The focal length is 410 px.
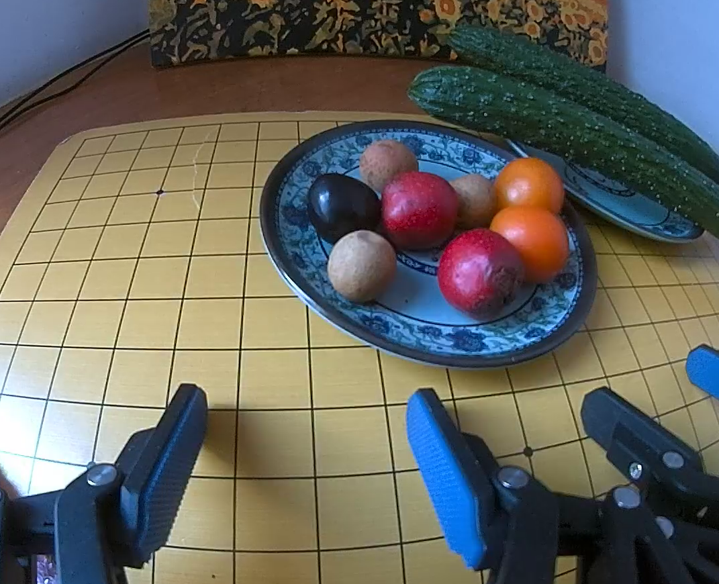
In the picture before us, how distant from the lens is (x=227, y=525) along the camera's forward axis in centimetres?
9.8

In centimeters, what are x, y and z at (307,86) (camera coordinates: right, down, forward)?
(-3.5, -15.3, 27.7)

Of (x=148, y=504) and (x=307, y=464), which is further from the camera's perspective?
(x=307, y=464)

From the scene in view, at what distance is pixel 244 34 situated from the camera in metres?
0.297

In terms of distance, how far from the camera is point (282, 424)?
12.0cm

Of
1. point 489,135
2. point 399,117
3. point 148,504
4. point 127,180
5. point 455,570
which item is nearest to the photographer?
point 148,504

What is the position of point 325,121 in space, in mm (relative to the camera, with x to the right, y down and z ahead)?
(-18, -104, 235)

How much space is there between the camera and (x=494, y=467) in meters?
0.082

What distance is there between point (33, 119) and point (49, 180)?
137 mm

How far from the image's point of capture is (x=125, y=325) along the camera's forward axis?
133mm

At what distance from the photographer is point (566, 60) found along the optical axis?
23.1 centimetres

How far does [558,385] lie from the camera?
13.9cm

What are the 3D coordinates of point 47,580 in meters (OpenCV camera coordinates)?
(-0.085, 0.084, 0.069)

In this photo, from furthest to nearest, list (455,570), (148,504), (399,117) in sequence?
(399,117) > (455,570) > (148,504)

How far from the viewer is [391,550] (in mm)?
99

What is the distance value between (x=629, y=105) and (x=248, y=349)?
0.950ft

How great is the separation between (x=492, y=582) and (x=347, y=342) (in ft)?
0.319

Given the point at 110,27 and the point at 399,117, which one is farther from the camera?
the point at 110,27

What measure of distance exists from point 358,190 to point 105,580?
14.1cm

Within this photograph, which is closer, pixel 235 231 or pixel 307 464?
pixel 307 464

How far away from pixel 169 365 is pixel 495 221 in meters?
0.130

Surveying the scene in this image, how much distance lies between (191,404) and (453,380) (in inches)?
3.34

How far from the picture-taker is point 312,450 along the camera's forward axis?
11.6cm
